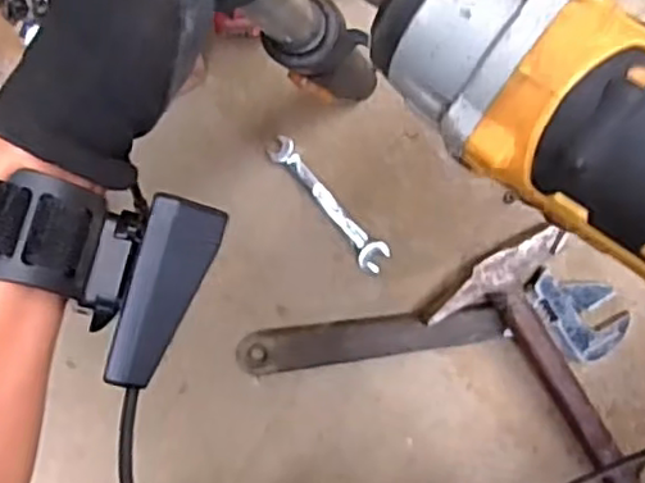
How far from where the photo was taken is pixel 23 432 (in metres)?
0.257

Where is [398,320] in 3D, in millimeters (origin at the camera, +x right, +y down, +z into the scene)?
(58, 61, 633)

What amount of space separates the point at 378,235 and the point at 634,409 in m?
0.238

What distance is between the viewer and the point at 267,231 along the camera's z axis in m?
0.645

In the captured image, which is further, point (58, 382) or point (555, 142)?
point (58, 382)

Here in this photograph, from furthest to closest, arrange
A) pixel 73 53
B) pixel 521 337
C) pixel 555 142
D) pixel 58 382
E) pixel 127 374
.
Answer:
pixel 58 382
pixel 521 337
pixel 127 374
pixel 73 53
pixel 555 142

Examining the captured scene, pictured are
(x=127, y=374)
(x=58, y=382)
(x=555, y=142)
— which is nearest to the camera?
(x=555, y=142)

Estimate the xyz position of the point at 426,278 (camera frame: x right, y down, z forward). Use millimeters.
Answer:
(81, 28, 639)

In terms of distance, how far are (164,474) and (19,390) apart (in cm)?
43.3

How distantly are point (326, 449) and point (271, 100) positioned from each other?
28.4cm

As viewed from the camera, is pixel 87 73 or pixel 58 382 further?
pixel 58 382

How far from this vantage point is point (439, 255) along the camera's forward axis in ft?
2.084

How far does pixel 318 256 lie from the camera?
0.643 meters

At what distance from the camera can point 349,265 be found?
2.102 feet

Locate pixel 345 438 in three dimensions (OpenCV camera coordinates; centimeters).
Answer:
(1.7, 15.6, 65.6)

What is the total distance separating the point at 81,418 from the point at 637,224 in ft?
1.847

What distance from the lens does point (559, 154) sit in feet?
0.718

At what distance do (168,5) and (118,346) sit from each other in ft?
0.391

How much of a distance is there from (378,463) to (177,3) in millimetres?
490

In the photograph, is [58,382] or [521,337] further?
[58,382]

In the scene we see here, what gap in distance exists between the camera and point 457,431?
2.133ft

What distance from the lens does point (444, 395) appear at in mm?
649

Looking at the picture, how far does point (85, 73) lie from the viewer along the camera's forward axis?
246mm
